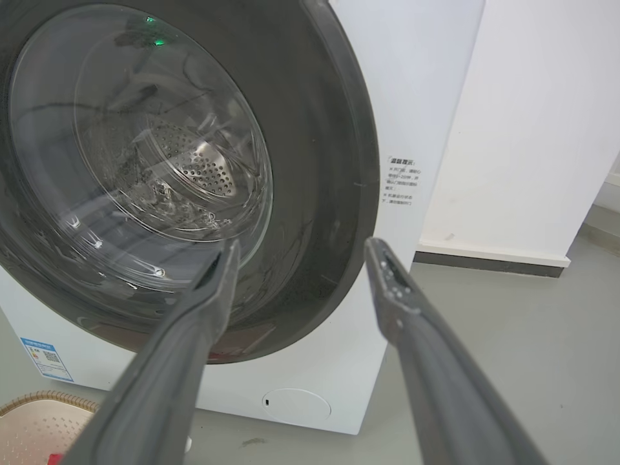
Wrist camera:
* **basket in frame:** yes
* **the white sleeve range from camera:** can't see any white sleeve
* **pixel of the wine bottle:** not in frame
